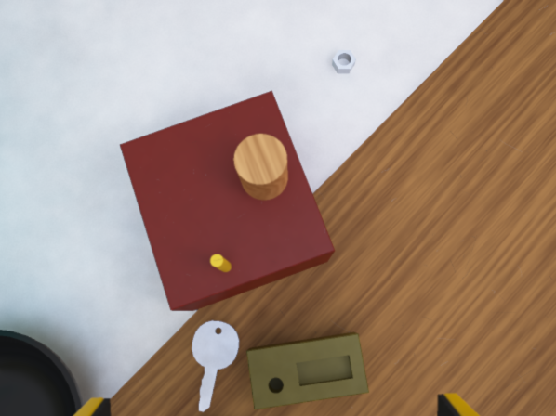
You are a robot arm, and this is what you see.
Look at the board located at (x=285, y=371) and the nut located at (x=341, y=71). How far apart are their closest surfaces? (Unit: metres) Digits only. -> 0.162
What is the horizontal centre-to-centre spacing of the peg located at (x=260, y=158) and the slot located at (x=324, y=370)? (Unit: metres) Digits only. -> 0.101
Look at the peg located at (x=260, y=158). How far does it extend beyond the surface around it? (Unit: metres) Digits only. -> 0.028
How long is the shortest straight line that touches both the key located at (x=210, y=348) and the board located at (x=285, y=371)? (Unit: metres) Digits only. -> 0.006
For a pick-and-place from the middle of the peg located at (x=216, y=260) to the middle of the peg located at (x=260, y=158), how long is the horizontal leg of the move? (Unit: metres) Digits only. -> 0.048
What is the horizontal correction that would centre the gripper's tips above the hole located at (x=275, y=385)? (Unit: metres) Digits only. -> 0.005
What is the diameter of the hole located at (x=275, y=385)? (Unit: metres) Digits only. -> 0.008
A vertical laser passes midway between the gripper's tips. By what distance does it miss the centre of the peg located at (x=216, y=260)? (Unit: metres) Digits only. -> 0.061
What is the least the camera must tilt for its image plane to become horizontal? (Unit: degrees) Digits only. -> 13
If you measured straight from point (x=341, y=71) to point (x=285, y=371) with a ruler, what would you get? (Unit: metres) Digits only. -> 0.186
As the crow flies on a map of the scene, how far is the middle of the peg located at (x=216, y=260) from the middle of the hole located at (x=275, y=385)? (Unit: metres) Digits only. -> 0.064
